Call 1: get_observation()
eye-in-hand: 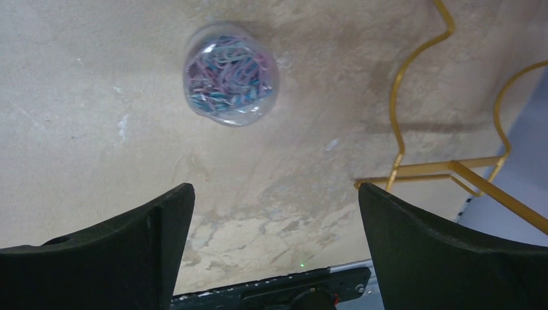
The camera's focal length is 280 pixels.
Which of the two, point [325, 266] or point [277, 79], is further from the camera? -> point [325, 266]
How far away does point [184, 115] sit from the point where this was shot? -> approximately 22.5 cm
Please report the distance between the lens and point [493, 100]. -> approximately 31.6 cm
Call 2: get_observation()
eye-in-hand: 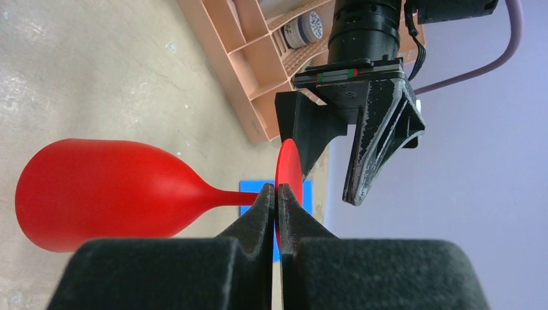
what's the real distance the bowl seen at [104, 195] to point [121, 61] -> approximately 24.6 cm
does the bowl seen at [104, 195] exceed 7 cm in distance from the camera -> yes
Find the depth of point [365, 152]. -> approximately 17.0 cm
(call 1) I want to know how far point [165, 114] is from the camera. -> approximately 22.0 cm
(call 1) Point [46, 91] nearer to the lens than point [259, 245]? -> yes
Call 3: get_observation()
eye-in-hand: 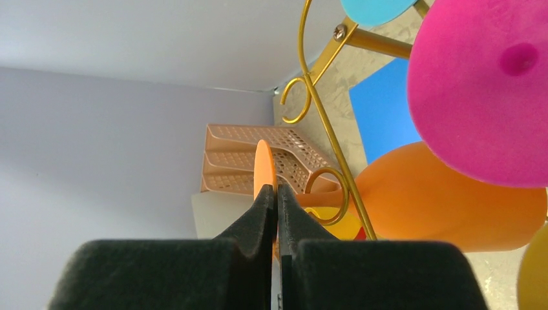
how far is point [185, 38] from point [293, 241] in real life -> approximately 68.4 cm
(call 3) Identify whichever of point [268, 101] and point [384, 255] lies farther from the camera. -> point [268, 101]
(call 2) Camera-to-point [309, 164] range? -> approximately 21.9 cm
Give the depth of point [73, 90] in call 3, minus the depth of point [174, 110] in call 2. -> 40.0 cm
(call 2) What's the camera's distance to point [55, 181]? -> approximately 16.2 cm
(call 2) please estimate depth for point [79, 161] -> approximately 16.7 cm
